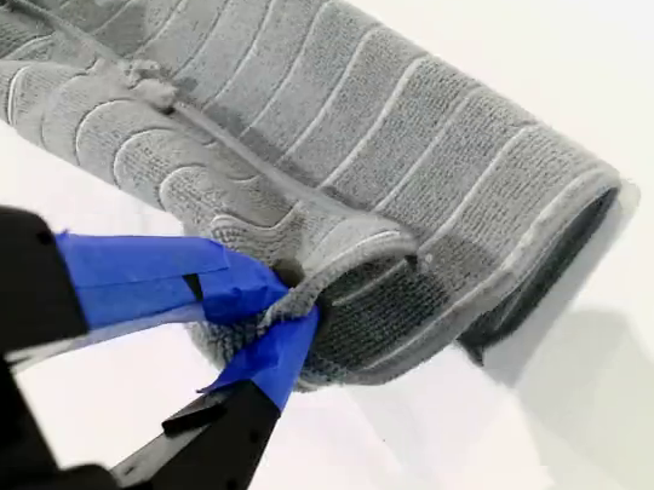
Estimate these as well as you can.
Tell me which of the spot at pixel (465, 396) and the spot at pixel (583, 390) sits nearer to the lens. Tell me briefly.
Looks like the spot at pixel (583, 390).
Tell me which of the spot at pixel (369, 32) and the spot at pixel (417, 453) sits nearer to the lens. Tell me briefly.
Looks like the spot at pixel (369, 32).
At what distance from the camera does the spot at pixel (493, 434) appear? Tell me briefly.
About 213 millimetres from the camera.
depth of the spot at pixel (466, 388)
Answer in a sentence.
I'd estimate 220 millimetres.
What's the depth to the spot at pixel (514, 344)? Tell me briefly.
Roughly 204 millimetres from the viewpoint.
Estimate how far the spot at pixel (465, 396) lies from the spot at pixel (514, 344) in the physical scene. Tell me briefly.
32 millimetres
